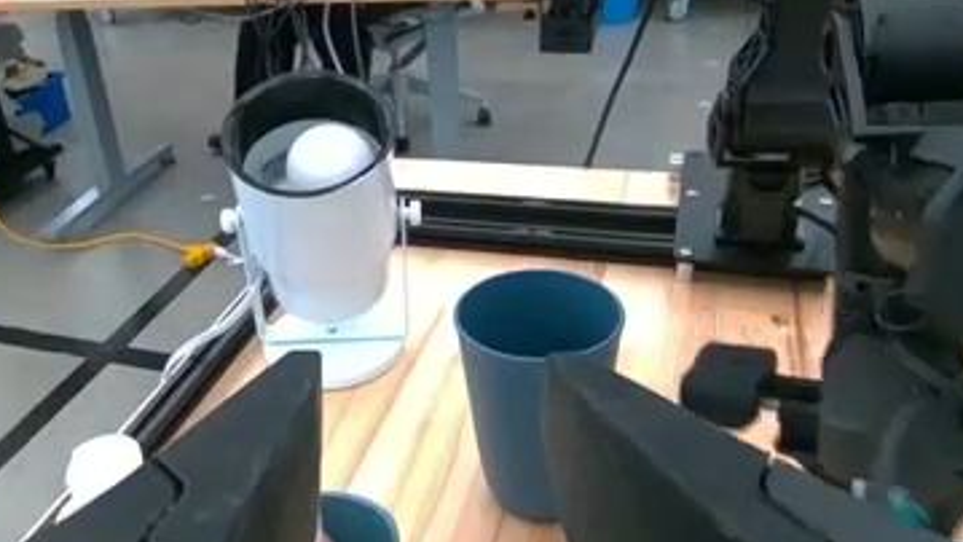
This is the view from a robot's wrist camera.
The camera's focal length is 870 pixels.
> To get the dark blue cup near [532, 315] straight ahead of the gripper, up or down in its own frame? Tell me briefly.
Move the gripper down.
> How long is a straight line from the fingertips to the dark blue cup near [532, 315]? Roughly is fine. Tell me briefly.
The dark blue cup is 38 cm away.
